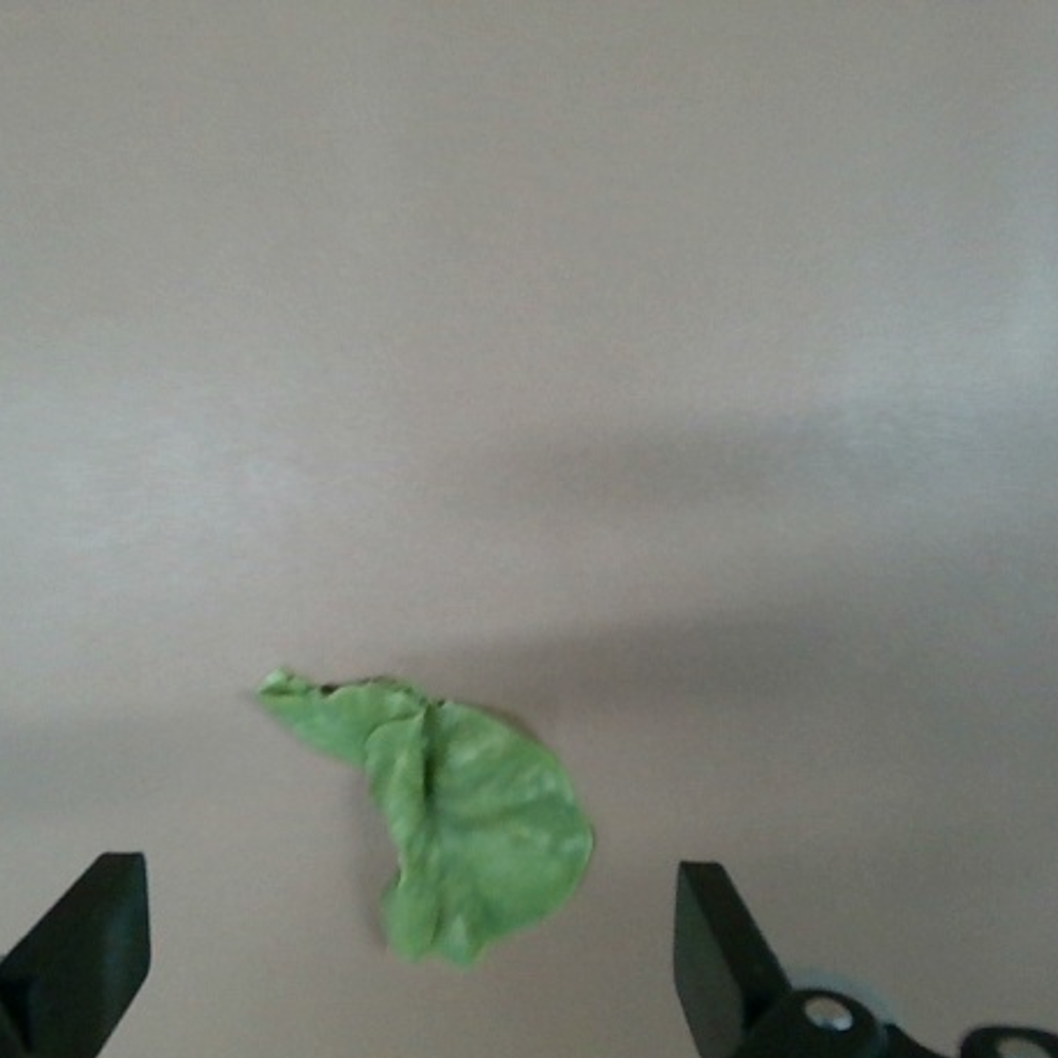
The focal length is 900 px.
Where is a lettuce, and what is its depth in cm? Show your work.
Pixel: (452, 813)
Opposite edges: (381, 680), (518, 932)
Size in the image = sqrt((518 - 381)**2 + (932 - 680)**2) = 287 px
Real size ~ 12.0 cm
Distance = focal length * real size / size in the image = 900 * 12.0 / 287 = 37.6 cm
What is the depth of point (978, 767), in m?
0.374
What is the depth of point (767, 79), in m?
0.346
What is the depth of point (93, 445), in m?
0.349
